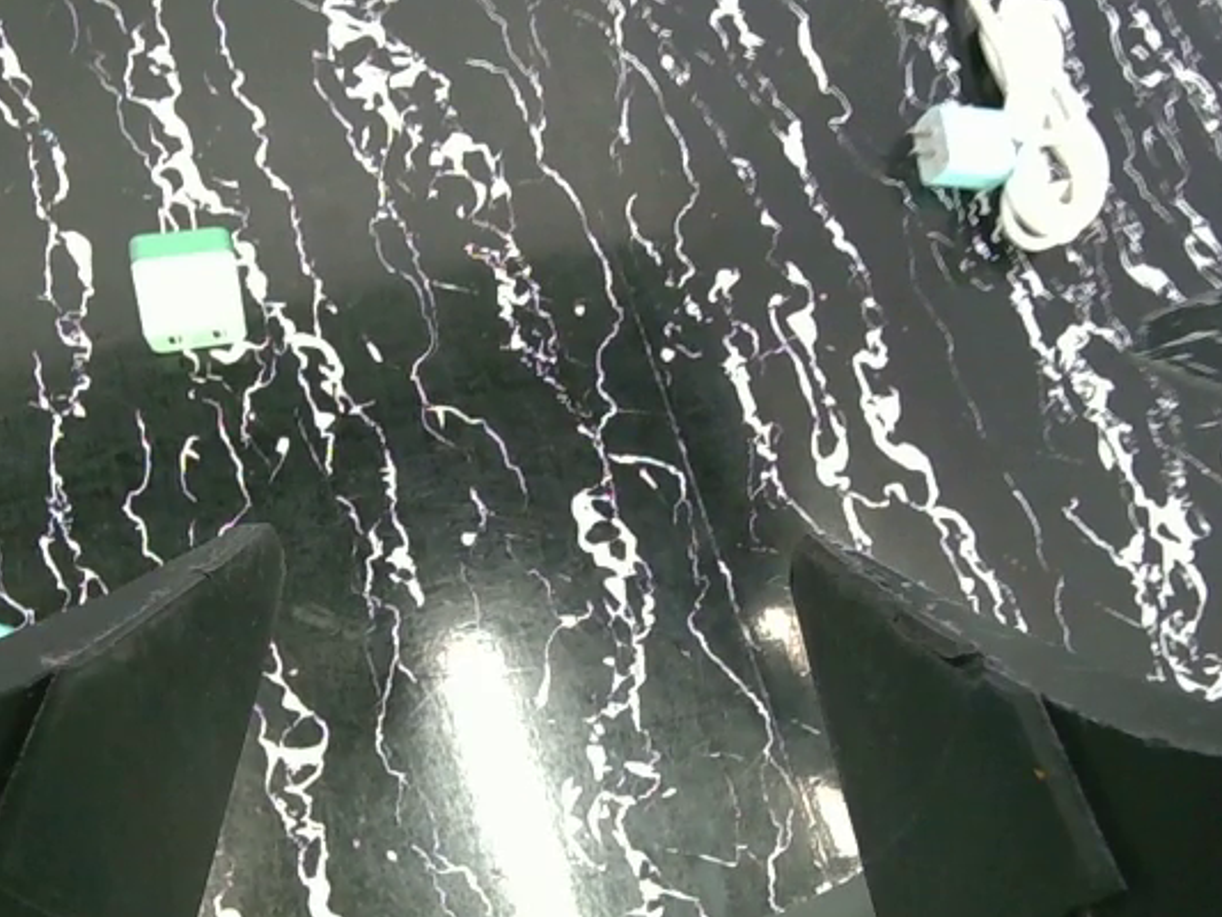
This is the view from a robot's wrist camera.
direction to move the green-and-white adapter to reach the light-blue plug, left or right: right
The way the light-blue plug must go, vertically in the frame, to land at the green-and-white adapter is down.
